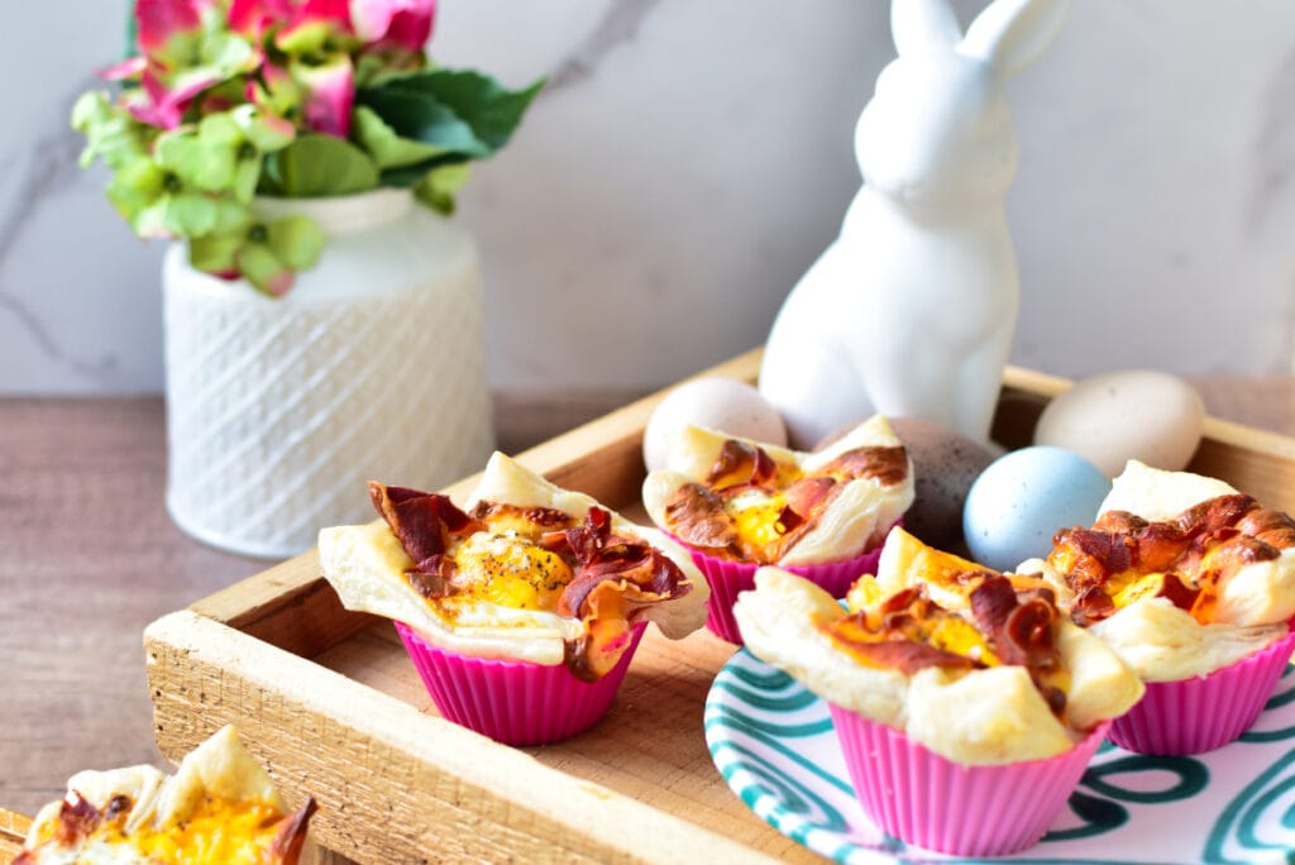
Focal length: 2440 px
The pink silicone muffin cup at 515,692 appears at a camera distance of 0.66 m.
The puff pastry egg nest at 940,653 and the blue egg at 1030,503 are 0.15 m apart.
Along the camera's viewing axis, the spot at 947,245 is 0.78 m out.
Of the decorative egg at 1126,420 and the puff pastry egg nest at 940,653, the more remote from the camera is the decorative egg.
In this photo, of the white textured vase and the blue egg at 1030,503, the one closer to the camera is the blue egg.
